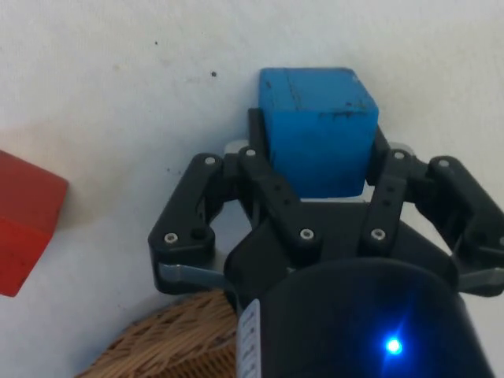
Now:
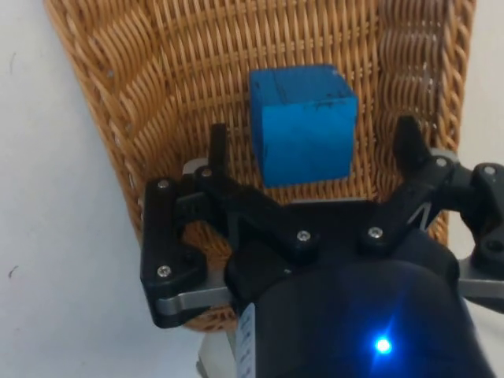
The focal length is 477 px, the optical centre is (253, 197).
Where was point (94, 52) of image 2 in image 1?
out of view
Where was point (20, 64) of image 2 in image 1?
out of view
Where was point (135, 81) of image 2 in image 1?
out of view
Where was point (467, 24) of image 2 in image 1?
out of view
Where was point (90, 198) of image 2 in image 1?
out of view
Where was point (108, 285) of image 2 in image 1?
out of view
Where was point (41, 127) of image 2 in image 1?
out of view
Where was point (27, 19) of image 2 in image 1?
out of view
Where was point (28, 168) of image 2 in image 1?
out of view
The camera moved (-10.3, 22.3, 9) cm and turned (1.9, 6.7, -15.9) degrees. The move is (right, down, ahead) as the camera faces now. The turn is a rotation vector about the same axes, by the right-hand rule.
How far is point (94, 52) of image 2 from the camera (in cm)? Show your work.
Same point in image 1: out of view, so can't triangulate
Estimated depth: about 22.5 cm
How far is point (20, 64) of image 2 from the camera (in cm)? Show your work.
Same point in image 1: out of view, so can't triangulate
Estimated depth: about 28.1 cm
